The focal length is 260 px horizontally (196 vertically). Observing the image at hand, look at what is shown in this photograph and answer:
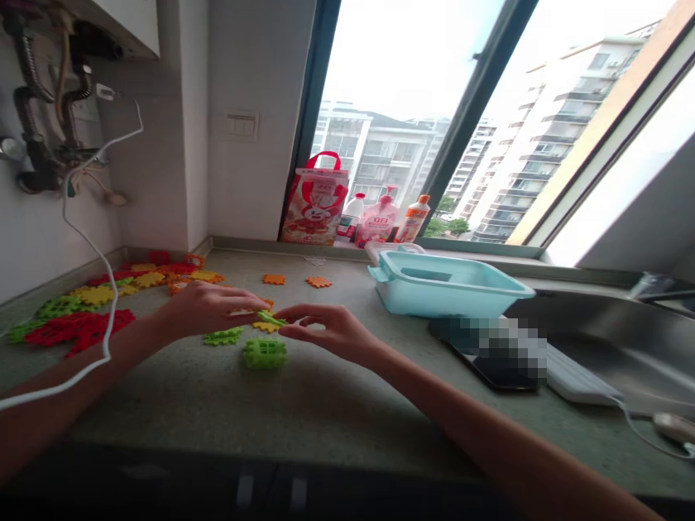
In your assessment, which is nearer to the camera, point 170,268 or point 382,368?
point 382,368

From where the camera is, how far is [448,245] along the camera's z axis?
1.128 m

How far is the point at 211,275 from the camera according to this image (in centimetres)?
54.2

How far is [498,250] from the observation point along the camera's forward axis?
1.153 m

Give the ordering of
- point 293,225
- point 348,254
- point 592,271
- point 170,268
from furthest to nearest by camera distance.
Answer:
1. point 592,271
2. point 348,254
3. point 293,225
4. point 170,268

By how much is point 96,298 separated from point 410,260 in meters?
0.666

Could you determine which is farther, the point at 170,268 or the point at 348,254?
the point at 348,254

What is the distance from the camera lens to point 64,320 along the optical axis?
0.291 metres

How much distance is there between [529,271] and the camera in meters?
1.032

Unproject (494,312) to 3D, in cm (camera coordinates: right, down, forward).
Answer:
(25.8, 12.6, 59.6)

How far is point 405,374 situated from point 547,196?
113.4cm

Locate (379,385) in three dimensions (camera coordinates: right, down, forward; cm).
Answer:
(3.5, 22.0, 38.3)

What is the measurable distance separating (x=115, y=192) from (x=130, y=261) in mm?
224

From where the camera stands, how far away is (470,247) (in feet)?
3.818

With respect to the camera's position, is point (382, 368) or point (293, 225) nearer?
point (382, 368)

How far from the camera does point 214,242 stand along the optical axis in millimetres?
720

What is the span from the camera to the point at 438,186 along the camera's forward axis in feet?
2.837

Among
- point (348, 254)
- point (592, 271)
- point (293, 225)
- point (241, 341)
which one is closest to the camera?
point (241, 341)

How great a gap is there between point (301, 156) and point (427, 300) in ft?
1.972

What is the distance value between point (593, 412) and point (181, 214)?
795 millimetres

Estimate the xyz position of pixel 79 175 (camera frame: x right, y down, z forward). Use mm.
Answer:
(-454, -195, 317)

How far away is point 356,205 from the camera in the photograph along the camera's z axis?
89.2 cm

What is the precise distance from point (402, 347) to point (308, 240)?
0.459 metres
